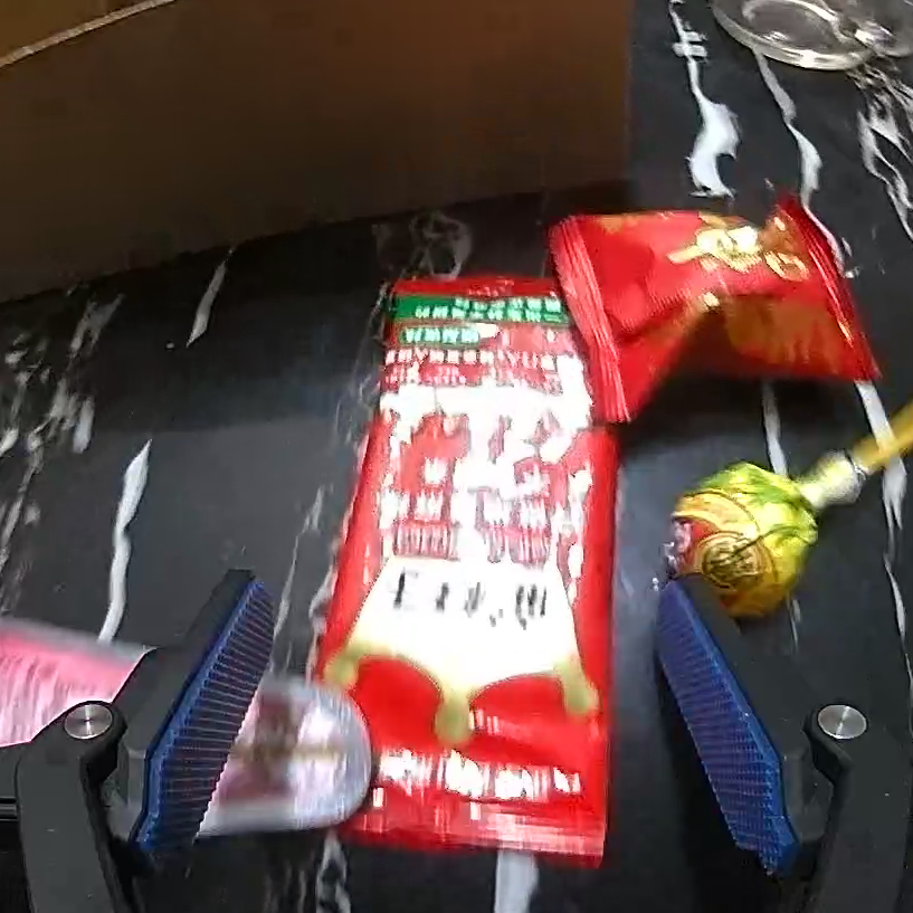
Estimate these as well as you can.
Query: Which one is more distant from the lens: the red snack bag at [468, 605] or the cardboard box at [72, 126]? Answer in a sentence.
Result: For the red snack bag at [468, 605] versus the cardboard box at [72, 126], the deeper object is the cardboard box.
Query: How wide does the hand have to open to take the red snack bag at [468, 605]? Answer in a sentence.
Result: Edge to edge, the red snack bag at [468, 605] spans 54 millimeters.
